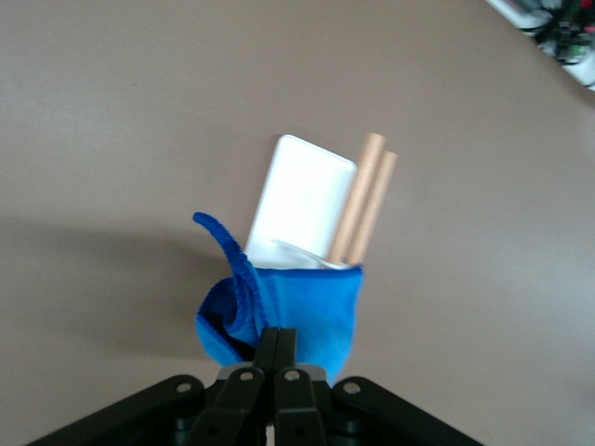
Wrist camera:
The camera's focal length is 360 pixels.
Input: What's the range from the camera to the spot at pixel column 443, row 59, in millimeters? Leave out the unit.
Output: 518
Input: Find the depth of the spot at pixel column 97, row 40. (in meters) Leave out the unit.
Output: 0.330
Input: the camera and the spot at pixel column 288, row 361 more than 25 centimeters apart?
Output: no
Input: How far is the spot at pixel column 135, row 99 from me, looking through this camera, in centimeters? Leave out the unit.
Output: 34.9
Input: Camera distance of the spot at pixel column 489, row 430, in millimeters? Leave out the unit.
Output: 666
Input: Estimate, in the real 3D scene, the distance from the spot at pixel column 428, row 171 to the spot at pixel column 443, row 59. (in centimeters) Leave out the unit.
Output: 16.4
